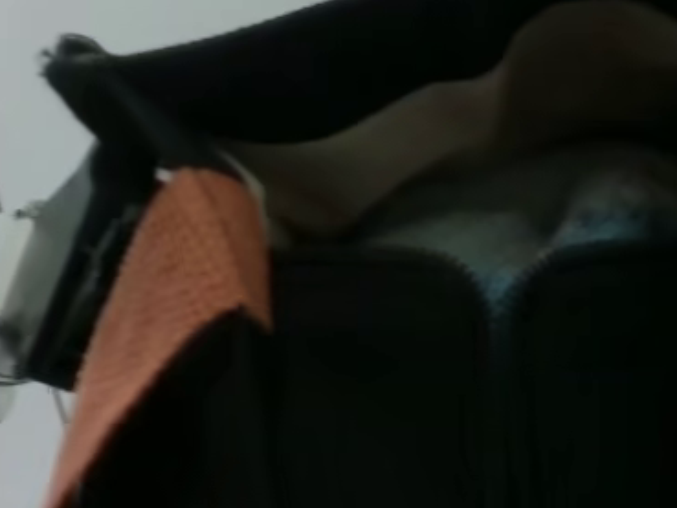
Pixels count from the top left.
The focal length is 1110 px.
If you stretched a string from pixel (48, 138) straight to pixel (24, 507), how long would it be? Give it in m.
Looks like 0.292 meters.
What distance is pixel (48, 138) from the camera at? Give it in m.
Approximately 0.877 meters.
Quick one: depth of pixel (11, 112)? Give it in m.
Roughly 0.865 meters from the viewpoint.
